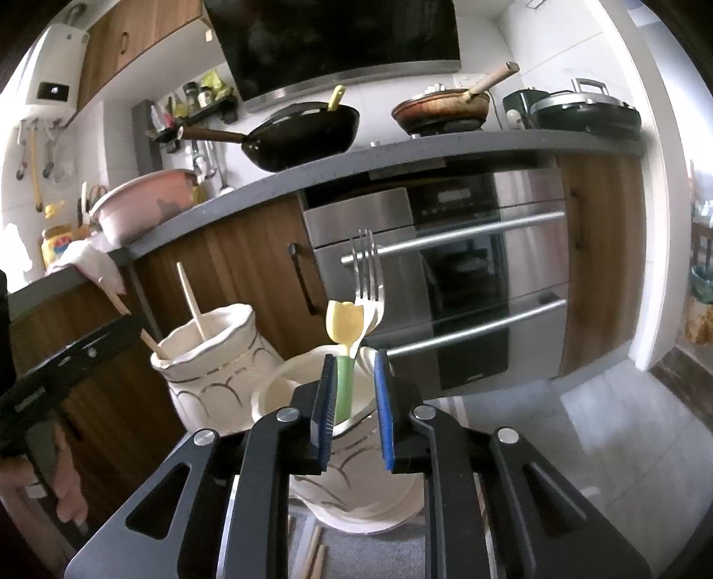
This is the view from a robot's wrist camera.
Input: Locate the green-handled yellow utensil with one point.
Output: (343, 330)
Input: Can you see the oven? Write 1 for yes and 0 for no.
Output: 1
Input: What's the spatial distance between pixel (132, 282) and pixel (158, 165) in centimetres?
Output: Around 75.3 centimeters.
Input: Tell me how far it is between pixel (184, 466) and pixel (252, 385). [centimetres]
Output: Around 10.3 centimeters.
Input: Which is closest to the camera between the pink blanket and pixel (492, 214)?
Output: No pink blanket in this image.
